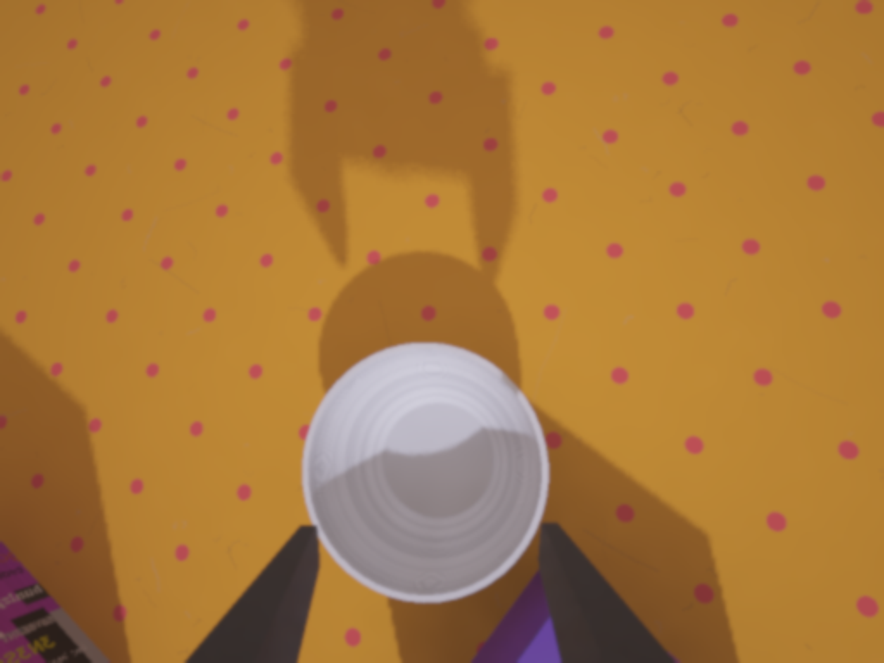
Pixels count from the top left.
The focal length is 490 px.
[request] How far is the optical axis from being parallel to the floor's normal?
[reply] 14 degrees
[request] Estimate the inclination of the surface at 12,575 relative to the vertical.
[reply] 0 degrees
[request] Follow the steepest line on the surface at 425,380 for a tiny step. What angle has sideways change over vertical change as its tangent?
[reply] 37 degrees
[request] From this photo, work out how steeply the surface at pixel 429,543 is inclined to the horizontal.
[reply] 51 degrees
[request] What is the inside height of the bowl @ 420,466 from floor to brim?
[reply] 4 cm
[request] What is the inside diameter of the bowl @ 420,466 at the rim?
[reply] 9 cm
